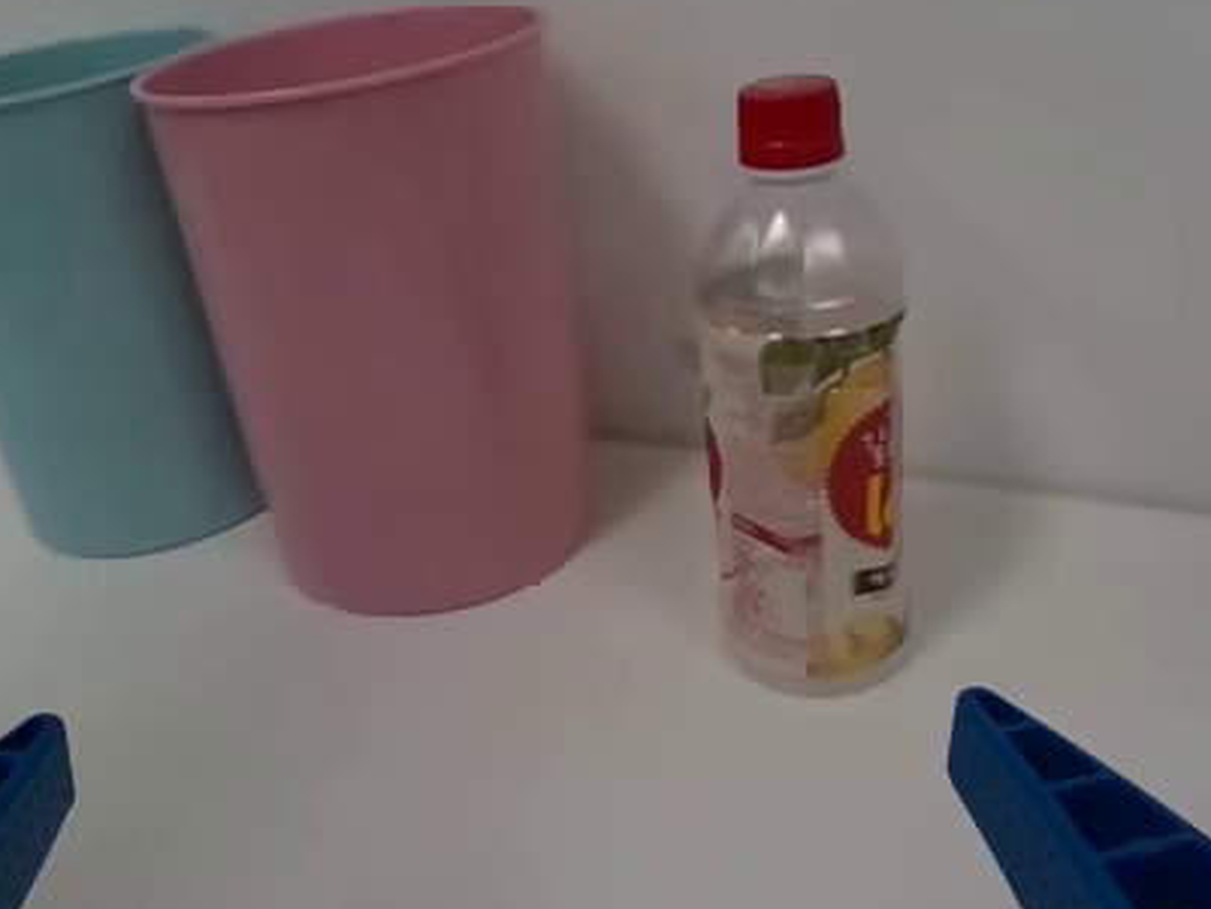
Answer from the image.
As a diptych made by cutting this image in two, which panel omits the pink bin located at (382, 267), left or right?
right
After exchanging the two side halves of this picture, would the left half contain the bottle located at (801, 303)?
yes
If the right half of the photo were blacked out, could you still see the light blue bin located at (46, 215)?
yes
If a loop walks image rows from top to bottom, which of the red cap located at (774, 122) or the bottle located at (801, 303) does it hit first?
the red cap
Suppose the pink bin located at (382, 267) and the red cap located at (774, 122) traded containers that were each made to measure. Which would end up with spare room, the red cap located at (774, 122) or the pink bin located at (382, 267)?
the red cap
